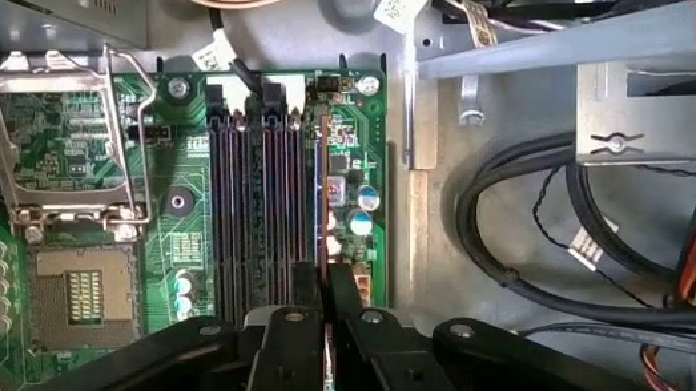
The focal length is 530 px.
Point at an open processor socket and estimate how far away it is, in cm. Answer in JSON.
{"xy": [77, 290], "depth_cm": 20.3}
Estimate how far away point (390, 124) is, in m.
0.211
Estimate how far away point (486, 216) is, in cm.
22.3
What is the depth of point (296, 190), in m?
0.197
